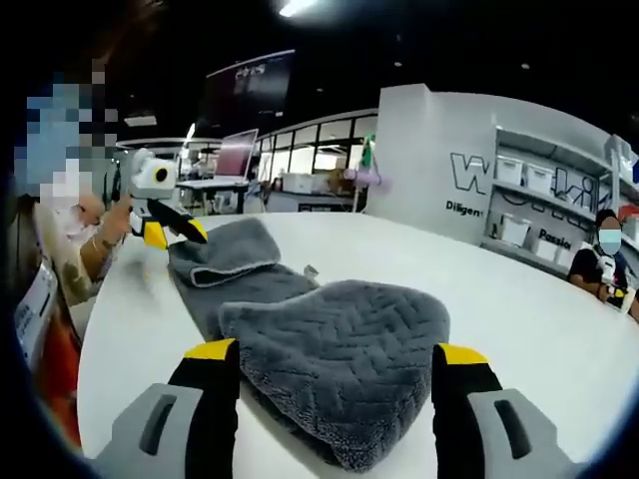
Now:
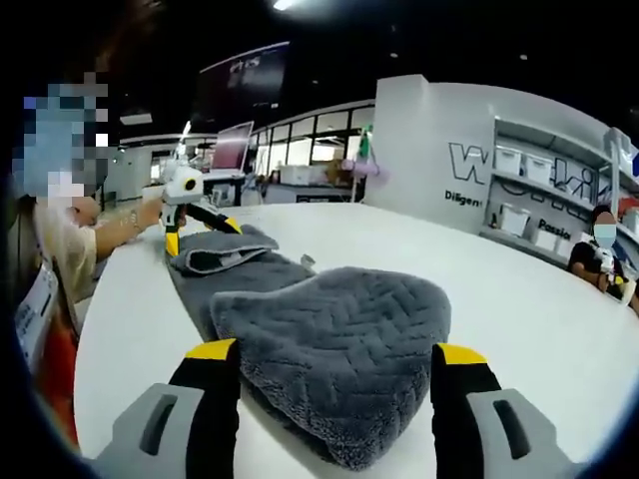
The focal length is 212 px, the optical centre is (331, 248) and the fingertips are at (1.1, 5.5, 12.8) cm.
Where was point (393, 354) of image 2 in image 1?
[394, 365]
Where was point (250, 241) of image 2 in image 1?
[253, 251]
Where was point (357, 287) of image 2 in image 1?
[360, 300]
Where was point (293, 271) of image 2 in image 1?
[296, 283]
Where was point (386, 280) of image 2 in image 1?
[388, 293]
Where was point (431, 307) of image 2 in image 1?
[432, 320]
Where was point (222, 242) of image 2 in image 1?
[226, 251]
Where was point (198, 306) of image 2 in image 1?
[204, 315]
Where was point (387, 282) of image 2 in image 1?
[389, 295]
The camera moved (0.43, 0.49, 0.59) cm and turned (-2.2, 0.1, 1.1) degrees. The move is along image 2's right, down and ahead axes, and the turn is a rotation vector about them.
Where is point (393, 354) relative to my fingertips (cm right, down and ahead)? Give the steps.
Same point in image 1: (394, 365)
Lens distortion: too large to triangulate
Estimated depth ≈ 12.1 cm
Right of the camera ≈ 4.0 cm
Down from the camera ≈ 6.8 cm
From the fingertips = (right, down, depth) − fingertips = (4.0, 6.8, 12.1) − (1.1, 5.5, 12.8) = (2.9, 1.3, -0.7) cm
Would closing now pinch that exact spot? maybe
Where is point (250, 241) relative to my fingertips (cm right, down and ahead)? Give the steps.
Same point in image 1: (253, 251)
Lens distortion: small
With the camera's turn undone = (253, 251) rotated by (2.2, -0.1, -1.1) degrees = (253, 244)
Shift in x = 253 − 250 = 3 px, too small to triangulate
Estimated depth ≈ 29.3 cm
Right of the camera ≈ -11.8 cm
Down from the camera ≈ -1.0 cm
From the fingertips = (right, down, depth) − fingertips = (-11.8, -1.0, 29.3) − (1.1, 5.5, 12.8) = (-12.9, -6.5, 16.5) cm
Would closing now pinch that exact spot? no
